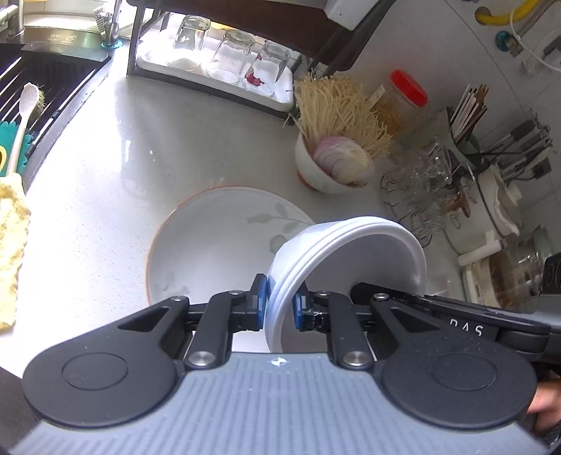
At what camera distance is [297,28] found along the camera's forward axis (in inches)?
12.90

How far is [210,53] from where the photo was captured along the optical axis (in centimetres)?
37.2

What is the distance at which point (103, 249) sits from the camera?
0.213 meters

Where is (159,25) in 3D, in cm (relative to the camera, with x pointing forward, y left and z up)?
(36.7, 23.6, 38.1)

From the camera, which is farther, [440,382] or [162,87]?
[162,87]

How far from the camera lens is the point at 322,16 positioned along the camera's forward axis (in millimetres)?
294

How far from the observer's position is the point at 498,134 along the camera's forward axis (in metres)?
0.513

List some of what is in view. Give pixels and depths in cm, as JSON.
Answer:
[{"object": "desk", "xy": [105, 182], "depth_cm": 24.1}]

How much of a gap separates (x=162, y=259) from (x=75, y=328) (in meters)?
0.114

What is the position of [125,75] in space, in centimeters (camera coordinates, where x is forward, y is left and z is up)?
(30.8, 23.9, 22.3)

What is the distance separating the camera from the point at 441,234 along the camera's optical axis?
53.9 centimetres

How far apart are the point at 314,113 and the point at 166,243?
23.3cm

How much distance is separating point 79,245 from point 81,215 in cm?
3.3

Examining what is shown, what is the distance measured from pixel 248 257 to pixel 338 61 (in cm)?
29.1

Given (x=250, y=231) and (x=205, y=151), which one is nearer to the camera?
(x=250, y=231)

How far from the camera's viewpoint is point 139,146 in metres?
0.278

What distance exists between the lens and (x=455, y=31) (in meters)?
0.328

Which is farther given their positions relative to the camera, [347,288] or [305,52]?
[305,52]
